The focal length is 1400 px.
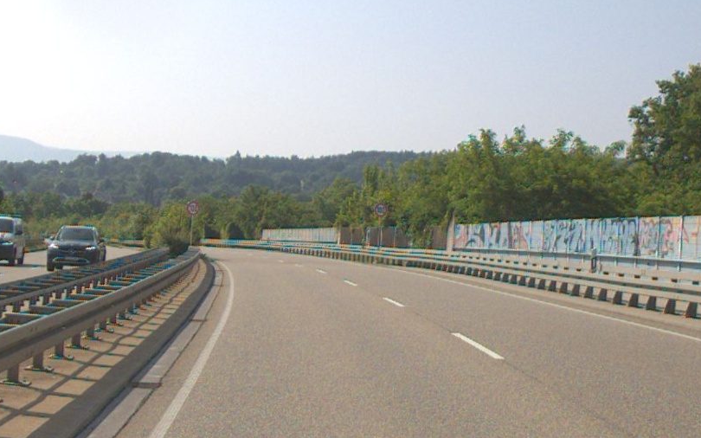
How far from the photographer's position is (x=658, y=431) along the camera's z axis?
36.5 feet

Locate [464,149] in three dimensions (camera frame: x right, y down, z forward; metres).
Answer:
(5.53, -3.23, 67.92)

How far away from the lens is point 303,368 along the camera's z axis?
15.9 m

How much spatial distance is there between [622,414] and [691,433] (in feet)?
3.77

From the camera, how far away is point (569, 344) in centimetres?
1980

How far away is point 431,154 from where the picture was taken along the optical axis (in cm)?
7989

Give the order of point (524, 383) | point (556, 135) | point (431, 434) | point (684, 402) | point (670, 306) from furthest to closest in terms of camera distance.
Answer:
point (556, 135)
point (670, 306)
point (524, 383)
point (684, 402)
point (431, 434)

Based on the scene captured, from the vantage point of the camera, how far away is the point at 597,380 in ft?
49.3

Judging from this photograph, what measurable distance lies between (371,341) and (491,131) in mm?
49199

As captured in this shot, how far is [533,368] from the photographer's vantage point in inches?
636

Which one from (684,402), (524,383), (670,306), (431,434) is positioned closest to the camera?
(431,434)

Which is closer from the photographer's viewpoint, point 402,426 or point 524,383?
point 402,426

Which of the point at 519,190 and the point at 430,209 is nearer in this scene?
the point at 519,190

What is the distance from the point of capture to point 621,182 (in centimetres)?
7185

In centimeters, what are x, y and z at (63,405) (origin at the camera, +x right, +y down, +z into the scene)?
(-238, 147, 1153)

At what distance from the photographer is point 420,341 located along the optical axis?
19631 millimetres

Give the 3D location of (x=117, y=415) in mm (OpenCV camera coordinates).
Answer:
(-1948, 1560, 11639)

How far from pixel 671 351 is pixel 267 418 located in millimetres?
8800

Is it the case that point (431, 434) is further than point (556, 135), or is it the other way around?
point (556, 135)

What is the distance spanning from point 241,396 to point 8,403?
2.49m

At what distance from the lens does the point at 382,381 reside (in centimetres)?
1456

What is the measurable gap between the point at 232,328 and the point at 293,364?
591 centimetres

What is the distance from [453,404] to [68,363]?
4.46 metres
